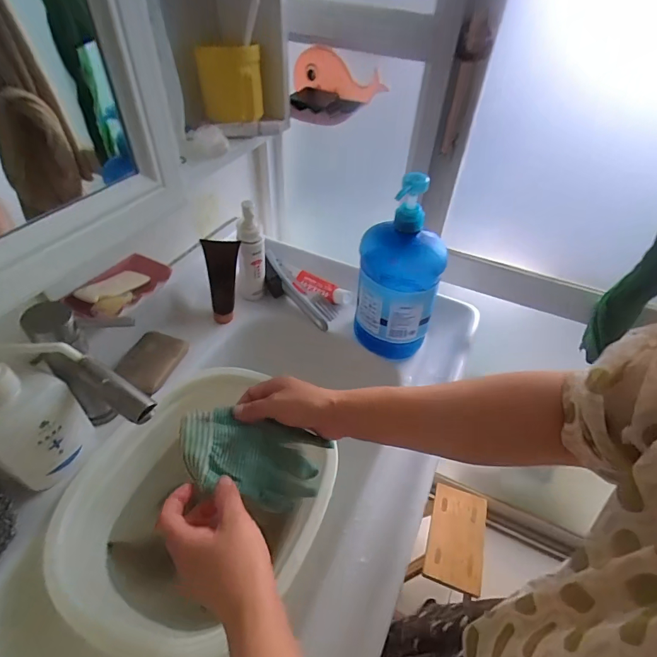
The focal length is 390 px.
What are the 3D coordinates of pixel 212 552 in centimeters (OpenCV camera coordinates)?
(-8.7, 16.6, 28.9)

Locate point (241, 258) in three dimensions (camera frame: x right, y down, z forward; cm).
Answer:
(-13.3, -10.6, 59.4)

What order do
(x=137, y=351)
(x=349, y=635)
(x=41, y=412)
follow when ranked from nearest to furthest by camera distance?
(x=349, y=635), (x=41, y=412), (x=137, y=351)

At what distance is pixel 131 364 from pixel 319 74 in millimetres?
509

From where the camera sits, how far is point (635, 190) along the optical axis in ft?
2.370

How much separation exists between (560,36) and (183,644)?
0.812m

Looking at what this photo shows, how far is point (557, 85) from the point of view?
0.564 m

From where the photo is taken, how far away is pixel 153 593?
0.438 metres

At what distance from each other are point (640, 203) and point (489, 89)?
0.425 meters

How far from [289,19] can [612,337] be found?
692mm

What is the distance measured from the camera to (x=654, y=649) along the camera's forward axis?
164 mm

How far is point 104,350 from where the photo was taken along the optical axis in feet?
1.874

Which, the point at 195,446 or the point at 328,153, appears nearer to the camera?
the point at 195,446

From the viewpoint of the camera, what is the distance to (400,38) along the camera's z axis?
609 mm

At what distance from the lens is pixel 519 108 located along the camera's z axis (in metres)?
0.577

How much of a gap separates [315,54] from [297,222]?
39.5 centimetres

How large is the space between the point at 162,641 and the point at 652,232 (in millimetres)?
993

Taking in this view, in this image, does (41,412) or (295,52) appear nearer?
(41,412)

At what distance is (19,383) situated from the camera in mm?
370

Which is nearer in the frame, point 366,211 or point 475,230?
point 475,230

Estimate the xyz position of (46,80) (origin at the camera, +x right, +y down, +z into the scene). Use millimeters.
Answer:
(-640, -562, 880)

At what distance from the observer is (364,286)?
1.742ft

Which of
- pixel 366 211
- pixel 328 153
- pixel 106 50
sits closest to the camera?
pixel 106 50
